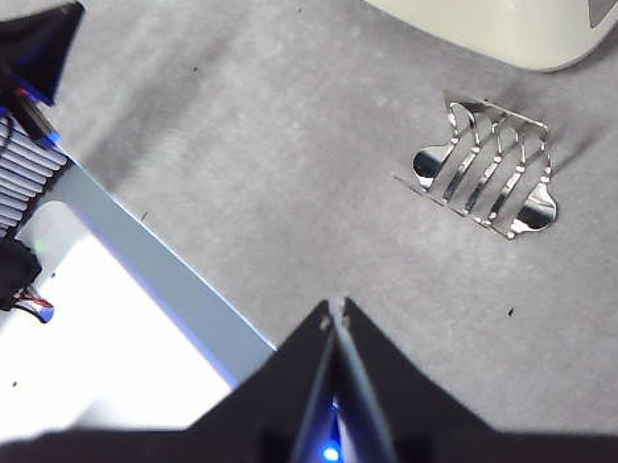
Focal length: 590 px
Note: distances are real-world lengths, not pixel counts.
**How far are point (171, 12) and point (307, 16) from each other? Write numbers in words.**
Seventeen centimetres.

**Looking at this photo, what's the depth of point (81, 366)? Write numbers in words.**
Fifty-six centimetres.

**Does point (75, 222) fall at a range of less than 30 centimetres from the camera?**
No.

